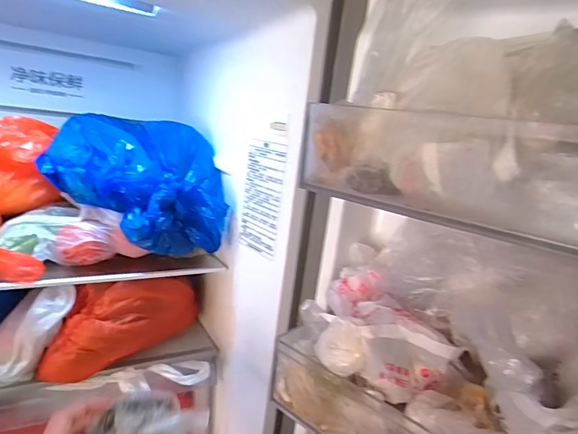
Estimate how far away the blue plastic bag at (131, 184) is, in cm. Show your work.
Edge pixels: (61, 126), (221, 242)
Real span: about 27.9 cm
Span in pixels = sqrt((221 - 61)^2 + (242 - 126)^2) = 198 px
Focal length: about 400 px
Distance from the camera = focal length * real span / span in pixels = 400 * 27.9 / 198 = 56.4 cm
